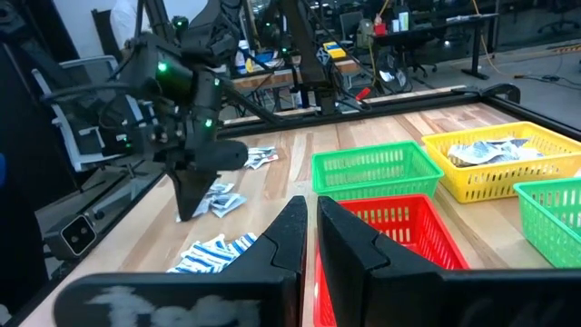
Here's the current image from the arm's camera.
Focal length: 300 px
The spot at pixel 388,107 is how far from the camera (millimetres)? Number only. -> 742
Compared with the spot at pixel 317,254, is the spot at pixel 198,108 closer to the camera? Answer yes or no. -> No
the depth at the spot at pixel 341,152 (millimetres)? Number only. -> 439
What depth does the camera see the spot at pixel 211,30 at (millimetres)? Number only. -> 393
